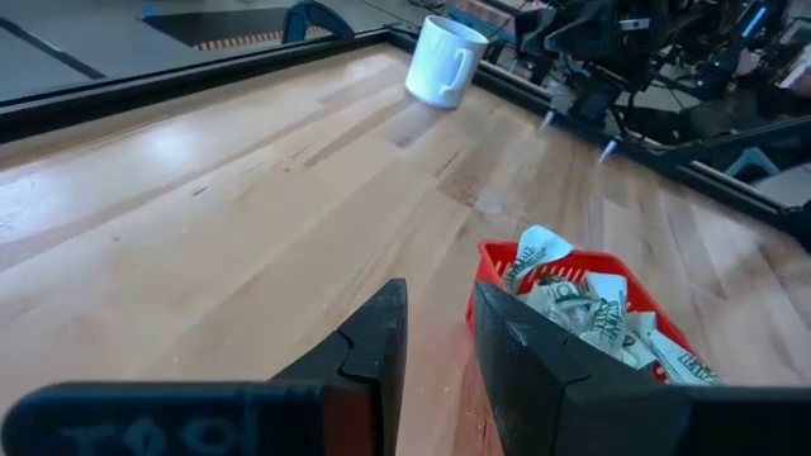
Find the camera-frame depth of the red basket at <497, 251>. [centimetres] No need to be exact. 25 cm
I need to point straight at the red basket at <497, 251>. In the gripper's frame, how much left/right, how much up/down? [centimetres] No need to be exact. 4 cm right; 4 cm down
